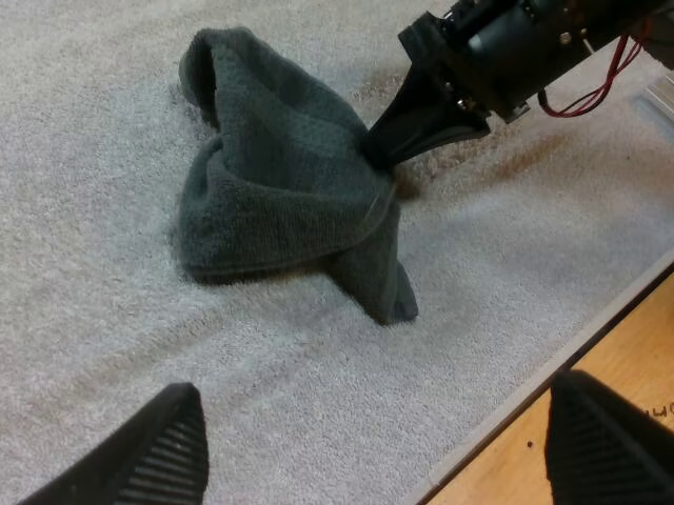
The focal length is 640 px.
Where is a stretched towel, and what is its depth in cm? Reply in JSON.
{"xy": [284, 194], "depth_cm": 34.5}
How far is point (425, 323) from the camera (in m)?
0.392
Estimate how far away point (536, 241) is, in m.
0.455
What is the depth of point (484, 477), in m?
0.346
